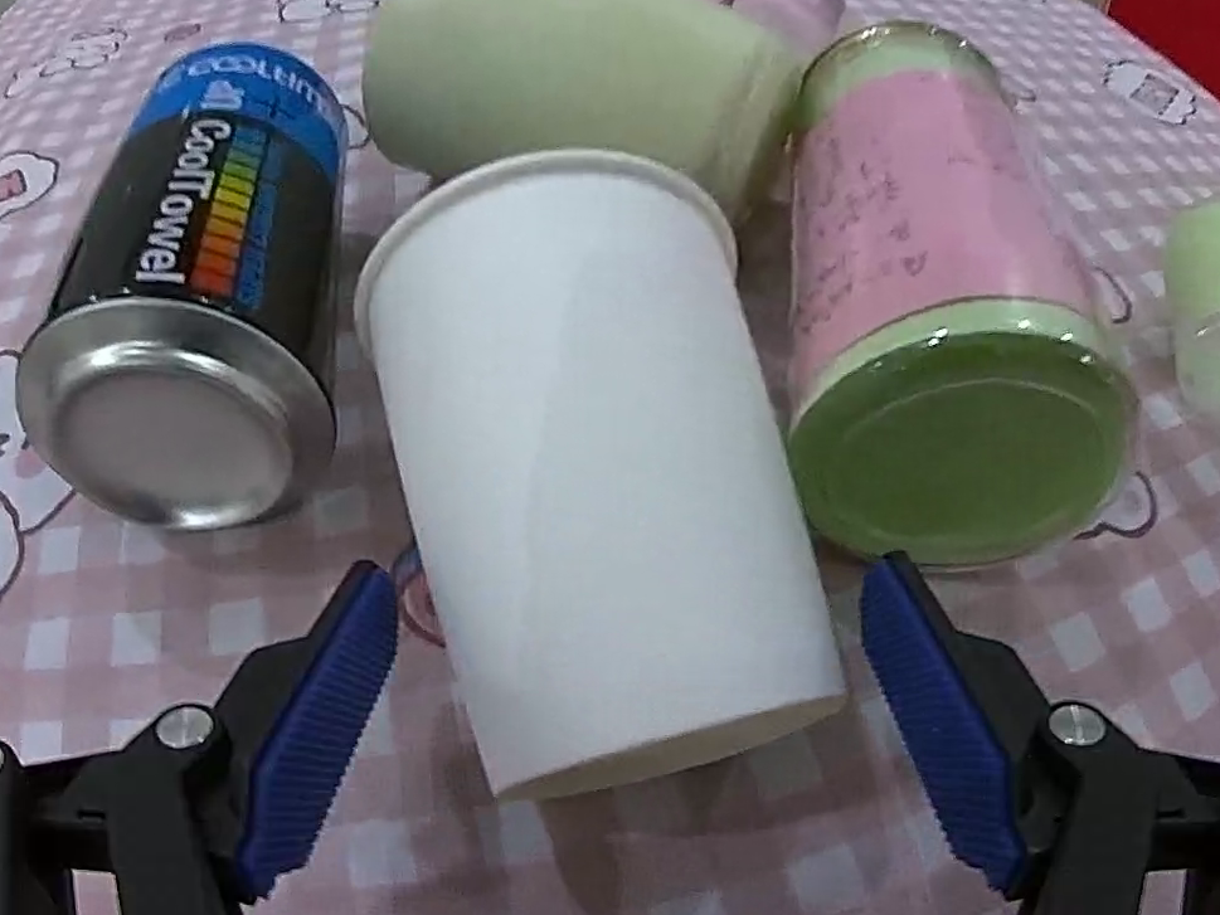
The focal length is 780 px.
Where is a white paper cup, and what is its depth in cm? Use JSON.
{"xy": [616, 550], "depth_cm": 9.4}
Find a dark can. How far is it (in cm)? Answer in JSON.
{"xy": [175, 374], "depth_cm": 11.2}
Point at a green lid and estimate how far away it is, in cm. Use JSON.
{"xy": [972, 431], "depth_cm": 12.0}
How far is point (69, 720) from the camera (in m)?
0.115
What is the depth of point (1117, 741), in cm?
6.6
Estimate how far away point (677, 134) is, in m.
0.176
